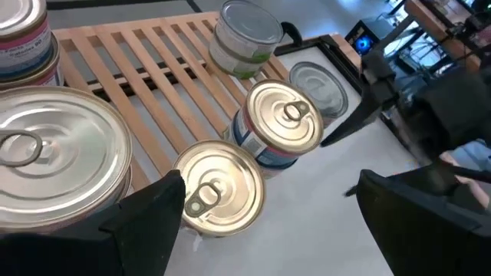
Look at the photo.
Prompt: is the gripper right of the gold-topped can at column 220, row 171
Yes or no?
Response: Yes

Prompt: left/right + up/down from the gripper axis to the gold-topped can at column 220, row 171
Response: Go 35 mm to the left and 47 mm down.

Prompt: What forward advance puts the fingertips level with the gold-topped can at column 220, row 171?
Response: It's 102 mm.

